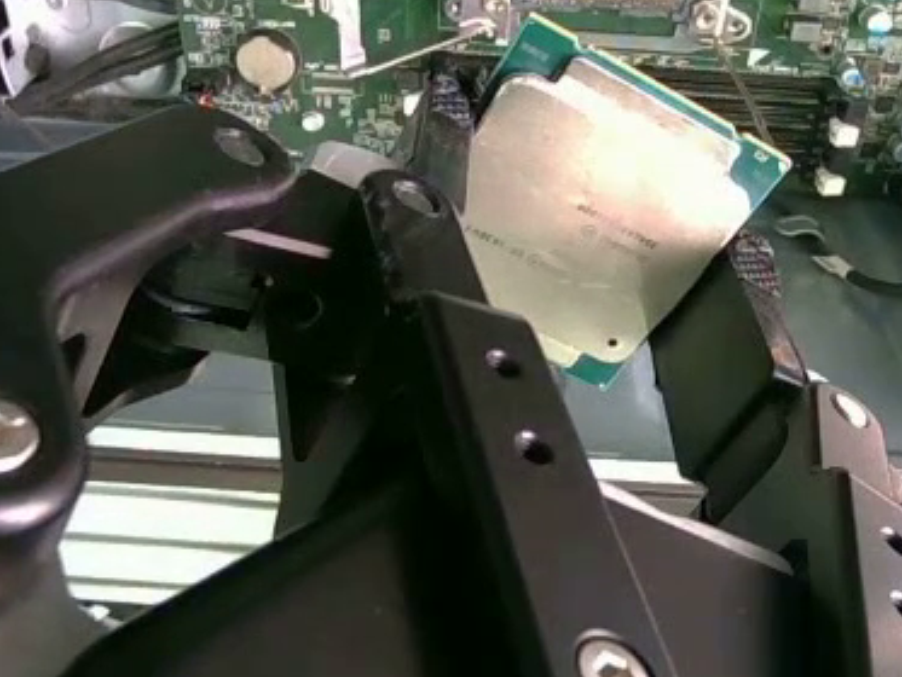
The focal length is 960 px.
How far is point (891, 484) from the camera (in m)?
0.11
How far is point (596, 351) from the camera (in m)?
0.16
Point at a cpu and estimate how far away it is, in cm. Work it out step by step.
Location: (617, 184)
Edge pixels: (470, 146), (698, 275)
Apparent size = √((698 − 470)² + (275 − 146)²) = 262 px
Actual size ≈ 4.1 cm
Distance from the camera = focal length × actual size ÷ apparent size = 960 × 4.1 ÷ 262 = 15.0 cm
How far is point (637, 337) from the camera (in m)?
0.15
